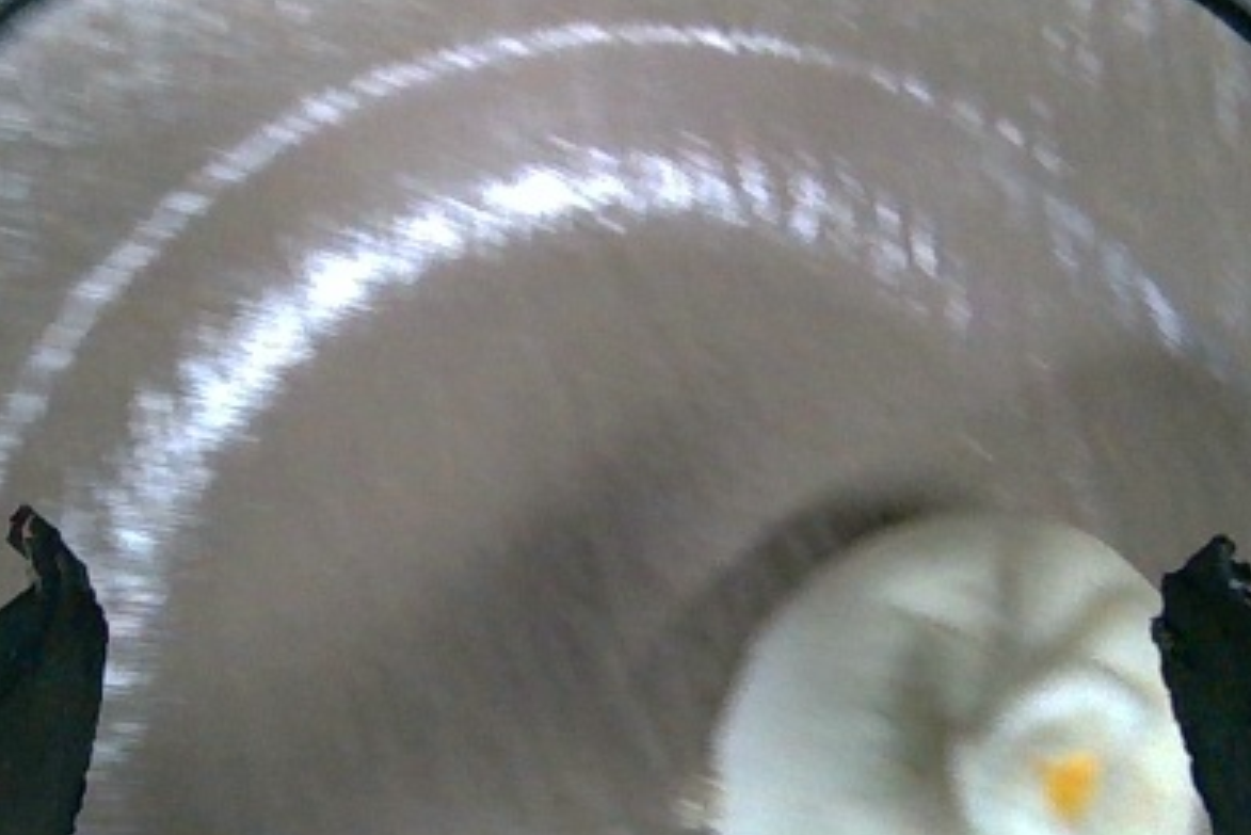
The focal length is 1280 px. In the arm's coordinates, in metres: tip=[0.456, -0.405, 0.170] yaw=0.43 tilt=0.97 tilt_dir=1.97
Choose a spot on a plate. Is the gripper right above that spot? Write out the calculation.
Plate: pixel (510, 228)
Going straight down, the gripper lands at: (545, 725)
Gap right in the image ≈ -0.006 m
Gap up in the image ≈ 0.061 m
Image right, in the arm's axes = (cos(yaw), sin(yaw)) = (cos(0.43), sin(0.43)) = (0.909, 0.417)
Image up, in the arm's axes = (-sin(yaw), cos(yaw)) = (-0.417, 0.909)
Move = gap right · image right + gap up · image up = -0.006 · (0.909, 0.417) + 0.061 · (-0.417, 0.909) = (-0.031, 0.053) m
Target = tip + move = (0.456, -0.405) + (-0.031, 0.053) = (0.425, -0.352) m
Length of the move = √((-0.031)² + 0.053²) = 0.061 m
Lined up (within 0.02 m)? 0.061 ≥ 0.02, so no
